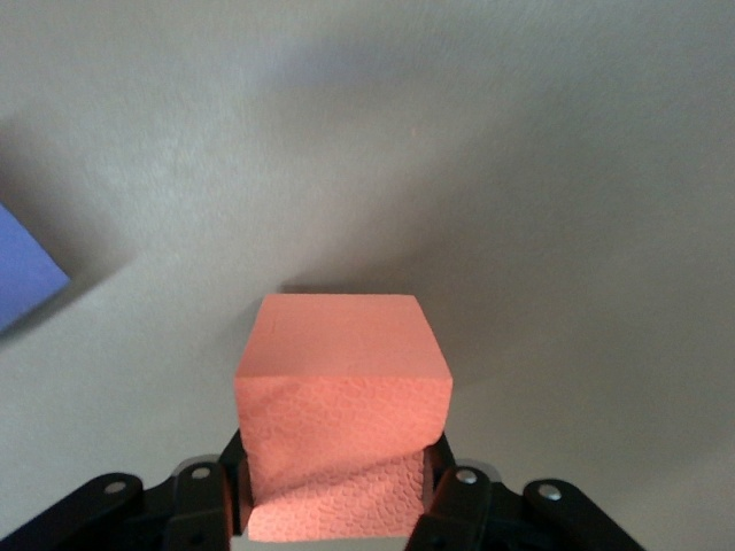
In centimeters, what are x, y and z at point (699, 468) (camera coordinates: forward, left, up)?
(23.4, -17.4, -10.0)

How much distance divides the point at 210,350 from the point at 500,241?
131 millimetres

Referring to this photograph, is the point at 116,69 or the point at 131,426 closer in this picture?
the point at 116,69

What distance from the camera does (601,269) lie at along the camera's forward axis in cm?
19.2

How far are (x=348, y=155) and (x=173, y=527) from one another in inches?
5.12

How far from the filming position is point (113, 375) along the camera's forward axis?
191mm

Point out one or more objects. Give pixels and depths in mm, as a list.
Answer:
- orange block (342, 396): 121 mm

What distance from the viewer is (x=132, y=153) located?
0.163 meters

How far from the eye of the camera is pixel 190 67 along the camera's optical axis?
0.156m

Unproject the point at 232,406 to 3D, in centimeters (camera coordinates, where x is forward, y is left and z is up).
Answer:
(20.0, 6.3, -5.7)

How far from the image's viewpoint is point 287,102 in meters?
0.162

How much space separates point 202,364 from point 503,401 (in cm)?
13.9

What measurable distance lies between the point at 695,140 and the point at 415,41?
120mm

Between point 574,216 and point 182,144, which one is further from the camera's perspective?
point 574,216

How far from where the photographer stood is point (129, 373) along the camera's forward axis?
0.191 meters

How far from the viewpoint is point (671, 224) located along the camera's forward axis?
0.188 m

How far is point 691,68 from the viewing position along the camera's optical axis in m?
0.169

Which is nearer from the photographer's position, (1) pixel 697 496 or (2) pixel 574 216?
(2) pixel 574 216
